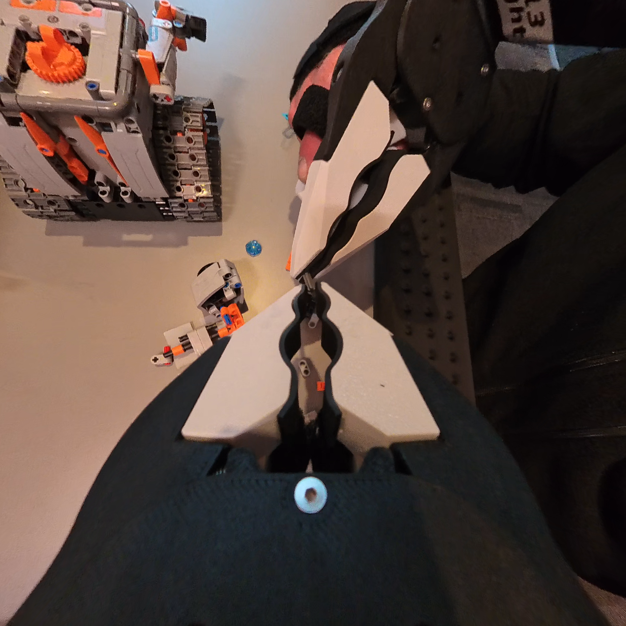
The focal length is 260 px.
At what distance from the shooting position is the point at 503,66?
152.0 centimetres

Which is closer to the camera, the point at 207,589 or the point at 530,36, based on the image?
the point at 207,589

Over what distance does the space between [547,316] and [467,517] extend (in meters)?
0.261

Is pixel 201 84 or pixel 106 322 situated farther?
pixel 201 84

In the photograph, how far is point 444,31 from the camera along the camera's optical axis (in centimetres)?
12.4

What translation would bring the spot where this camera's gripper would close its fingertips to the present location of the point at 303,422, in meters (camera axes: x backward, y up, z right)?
(-0.085, -0.114, -0.009)

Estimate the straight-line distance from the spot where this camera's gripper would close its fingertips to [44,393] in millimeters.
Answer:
236

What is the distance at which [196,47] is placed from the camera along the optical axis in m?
0.327

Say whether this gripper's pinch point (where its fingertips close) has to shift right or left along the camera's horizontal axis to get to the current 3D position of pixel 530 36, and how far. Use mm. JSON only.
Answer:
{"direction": "right", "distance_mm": 101}

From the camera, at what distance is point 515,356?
0.250m

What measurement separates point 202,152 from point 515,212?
1687 mm

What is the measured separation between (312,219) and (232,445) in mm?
117

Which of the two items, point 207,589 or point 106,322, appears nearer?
point 207,589

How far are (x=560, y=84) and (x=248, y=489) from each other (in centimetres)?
45.5

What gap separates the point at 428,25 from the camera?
0.120 m

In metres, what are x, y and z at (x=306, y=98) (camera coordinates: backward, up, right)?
(-0.139, 0.114, -0.003)

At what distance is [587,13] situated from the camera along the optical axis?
0.096 metres

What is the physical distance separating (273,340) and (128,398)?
19.9 cm

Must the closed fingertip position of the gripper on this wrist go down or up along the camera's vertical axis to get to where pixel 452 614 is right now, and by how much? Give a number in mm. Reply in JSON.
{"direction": "down", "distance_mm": 58}

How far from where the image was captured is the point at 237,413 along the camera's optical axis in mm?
68

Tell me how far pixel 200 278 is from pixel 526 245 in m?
0.325

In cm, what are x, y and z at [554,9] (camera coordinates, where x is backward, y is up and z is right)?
(-10.4, 12.0, 9.6)

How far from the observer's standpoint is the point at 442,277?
0.278 m

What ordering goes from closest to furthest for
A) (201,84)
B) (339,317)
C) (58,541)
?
1. (339,317)
2. (58,541)
3. (201,84)

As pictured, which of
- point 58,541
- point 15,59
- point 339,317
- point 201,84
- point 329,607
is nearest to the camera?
point 329,607

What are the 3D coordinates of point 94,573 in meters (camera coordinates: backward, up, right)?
(-0.040, -0.040, -0.034)

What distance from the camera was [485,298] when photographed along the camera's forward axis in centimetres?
29.5
